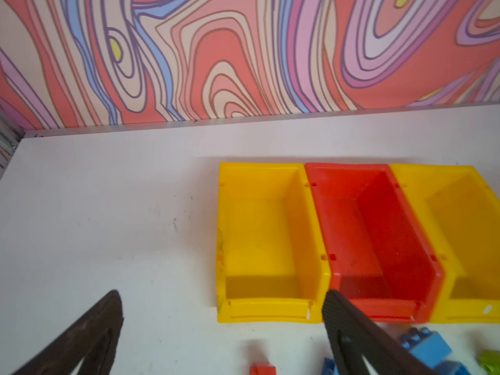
Q: To get to the red bin seen at [386, 268], must the yellow bin seen at [273, 272] move right or left in the picture?
A: right
Q: If the gripper fingers can only open to 3 inches, is the yellow bin seen at [273, 272] narrow enough to fit between them?
A: nope
